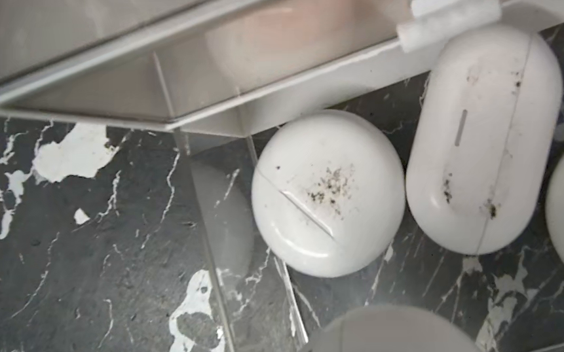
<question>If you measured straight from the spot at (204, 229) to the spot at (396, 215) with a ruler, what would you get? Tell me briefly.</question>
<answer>Best guess: 7.6 centimeters.</answer>
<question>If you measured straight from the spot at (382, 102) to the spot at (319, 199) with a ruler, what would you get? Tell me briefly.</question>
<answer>Best guess: 4.4 centimeters.</answer>
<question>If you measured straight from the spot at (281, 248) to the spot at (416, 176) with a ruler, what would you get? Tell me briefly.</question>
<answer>Best guess: 4.7 centimeters.</answer>
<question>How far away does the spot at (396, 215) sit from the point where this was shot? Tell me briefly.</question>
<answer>It's roughly 13.6 centimeters from the lens.</answer>
